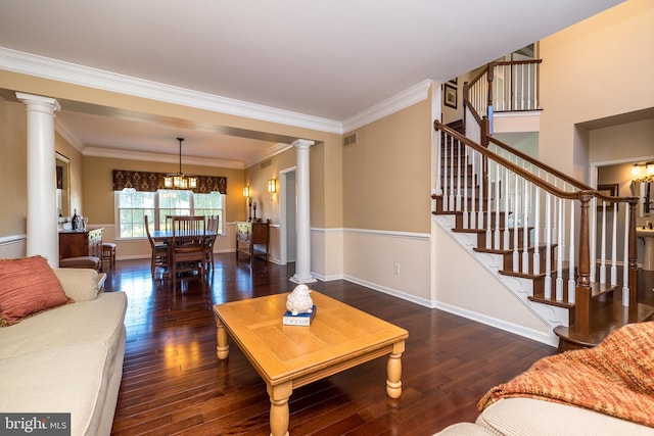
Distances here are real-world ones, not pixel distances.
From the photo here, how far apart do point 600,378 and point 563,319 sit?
66.3 inches

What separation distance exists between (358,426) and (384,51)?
297 centimetres

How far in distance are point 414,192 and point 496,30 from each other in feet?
5.81

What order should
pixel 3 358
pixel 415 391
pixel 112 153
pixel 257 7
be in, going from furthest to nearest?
pixel 112 153
pixel 257 7
pixel 415 391
pixel 3 358

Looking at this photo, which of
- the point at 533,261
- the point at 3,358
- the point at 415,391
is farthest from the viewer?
the point at 533,261

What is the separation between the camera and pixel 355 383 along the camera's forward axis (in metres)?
1.90

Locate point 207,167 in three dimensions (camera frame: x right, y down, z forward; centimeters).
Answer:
(-328, -138, 787)

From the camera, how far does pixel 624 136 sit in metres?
4.53

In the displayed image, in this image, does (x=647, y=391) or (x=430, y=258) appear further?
(x=430, y=258)

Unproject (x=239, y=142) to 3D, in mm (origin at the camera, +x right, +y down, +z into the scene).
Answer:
(-1846, -1598, 6039)

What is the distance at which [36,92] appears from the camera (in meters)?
2.81

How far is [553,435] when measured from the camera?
0.75m

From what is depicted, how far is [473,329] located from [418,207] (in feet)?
4.83

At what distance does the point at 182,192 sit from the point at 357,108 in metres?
5.55

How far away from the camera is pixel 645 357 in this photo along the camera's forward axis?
0.98 meters

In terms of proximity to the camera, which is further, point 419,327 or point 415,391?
point 419,327

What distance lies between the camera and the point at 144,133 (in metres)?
5.36

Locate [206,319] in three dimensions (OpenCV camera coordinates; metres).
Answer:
(-1.26, 1.06, 3.01)

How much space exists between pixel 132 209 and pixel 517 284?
7.97 metres

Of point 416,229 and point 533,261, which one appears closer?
point 533,261

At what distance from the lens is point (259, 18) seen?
224 centimetres

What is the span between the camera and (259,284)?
4.49 metres

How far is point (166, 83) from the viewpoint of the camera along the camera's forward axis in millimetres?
3311
